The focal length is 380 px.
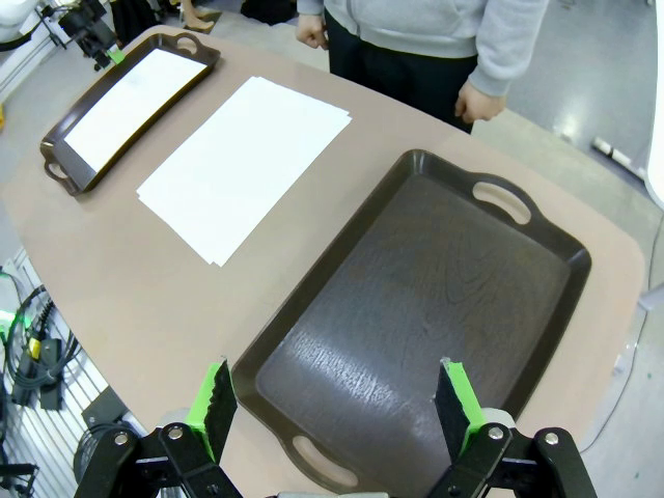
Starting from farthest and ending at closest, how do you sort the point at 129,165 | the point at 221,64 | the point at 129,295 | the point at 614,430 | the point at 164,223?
the point at 614,430 > the point at 221,64 > the point at 129,165 > the point at 164,223 > the point at 129,295

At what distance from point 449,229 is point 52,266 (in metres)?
0.642

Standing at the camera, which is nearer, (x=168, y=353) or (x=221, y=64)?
(x=168, y=353)

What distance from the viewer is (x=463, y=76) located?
627mm

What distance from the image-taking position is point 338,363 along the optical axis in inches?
16.19

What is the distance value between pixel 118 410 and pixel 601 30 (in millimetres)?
3370

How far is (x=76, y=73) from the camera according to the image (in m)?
2.340

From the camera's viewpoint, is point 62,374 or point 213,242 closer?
point 213,242

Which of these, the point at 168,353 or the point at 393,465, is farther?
the point at 168,353

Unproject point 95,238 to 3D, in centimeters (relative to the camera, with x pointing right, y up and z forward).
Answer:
(-39.3, 3.7, 52.7)

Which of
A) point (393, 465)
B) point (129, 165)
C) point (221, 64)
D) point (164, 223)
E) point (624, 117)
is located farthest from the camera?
point (624, 117)

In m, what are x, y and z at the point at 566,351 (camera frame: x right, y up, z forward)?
(0.282, -0.110, 0.385)

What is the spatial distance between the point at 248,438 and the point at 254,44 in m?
2.288

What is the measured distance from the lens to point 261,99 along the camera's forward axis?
1.926 ft

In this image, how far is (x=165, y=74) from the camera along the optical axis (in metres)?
0.654

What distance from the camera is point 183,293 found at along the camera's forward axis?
471mm

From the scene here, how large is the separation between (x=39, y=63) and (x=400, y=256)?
440.2cm

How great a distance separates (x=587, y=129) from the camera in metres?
1.578

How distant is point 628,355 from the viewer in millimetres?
1165

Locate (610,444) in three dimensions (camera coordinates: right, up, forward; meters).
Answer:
(1.081, -0.722, 1.049)

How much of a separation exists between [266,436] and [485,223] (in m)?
0.373

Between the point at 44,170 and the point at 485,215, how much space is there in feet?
2.794

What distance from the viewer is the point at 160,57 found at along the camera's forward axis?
2.250 feet
